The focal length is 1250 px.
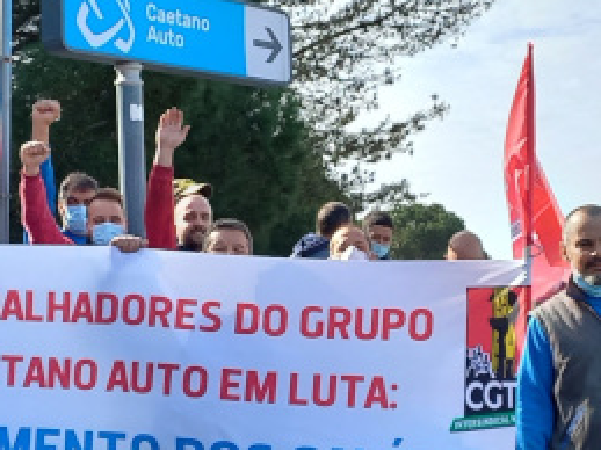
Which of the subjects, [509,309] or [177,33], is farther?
[177,33]

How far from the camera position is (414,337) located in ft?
16.8

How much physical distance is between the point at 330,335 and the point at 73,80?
9745 millimetres

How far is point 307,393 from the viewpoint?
16.8 ft

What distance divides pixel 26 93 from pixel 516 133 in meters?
9.92

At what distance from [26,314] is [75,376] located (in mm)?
346

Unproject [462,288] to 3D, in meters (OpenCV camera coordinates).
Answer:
(0.66, 0.26, 5.08)

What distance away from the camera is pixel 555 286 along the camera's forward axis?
17.1 feet

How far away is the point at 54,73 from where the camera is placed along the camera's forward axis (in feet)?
47.1

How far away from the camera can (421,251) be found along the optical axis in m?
56.9

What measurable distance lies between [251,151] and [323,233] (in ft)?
27.5

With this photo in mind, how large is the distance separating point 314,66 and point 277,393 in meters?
14.8

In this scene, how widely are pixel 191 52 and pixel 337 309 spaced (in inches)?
66.5

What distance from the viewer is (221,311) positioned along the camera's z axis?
521 cm

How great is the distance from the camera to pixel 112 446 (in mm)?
5135

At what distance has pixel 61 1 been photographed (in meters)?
5.60

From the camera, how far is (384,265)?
5156 mm

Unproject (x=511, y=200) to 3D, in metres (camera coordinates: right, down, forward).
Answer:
(0.87, -0.10, 5.19)

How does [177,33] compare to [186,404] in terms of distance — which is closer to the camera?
[186,404]

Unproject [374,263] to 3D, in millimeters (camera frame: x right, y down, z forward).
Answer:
(308, 162, 5192)
